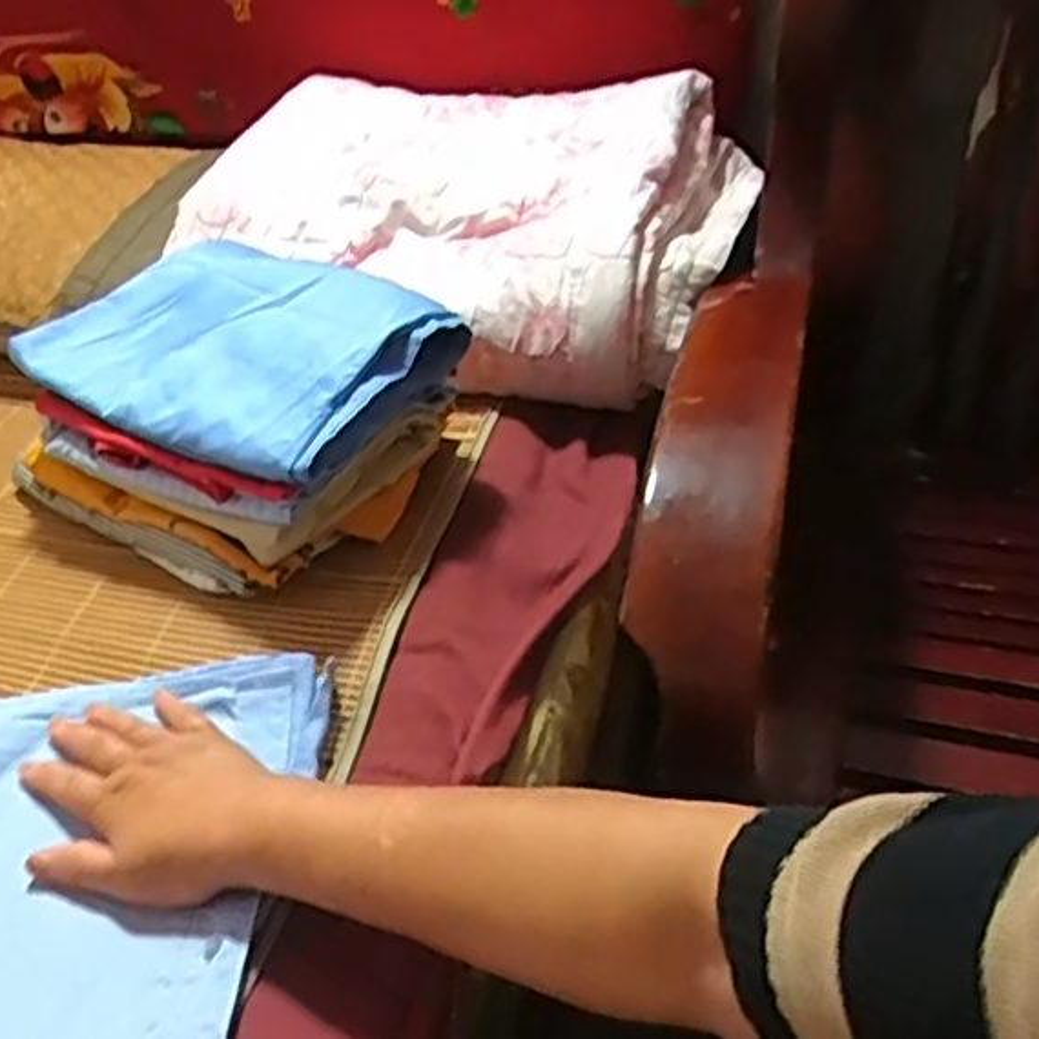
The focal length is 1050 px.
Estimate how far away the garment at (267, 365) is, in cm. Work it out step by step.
Edge pixels: (9, 353), (470, 330)
Physical span ≈ 31.8 cm
Apparent span = √((470 - 9)² + (353 - 330)²) = 462 px
Distance = focal length · physical span / apparent span = 1050 · 31.8 / 462 = 72.3 cm
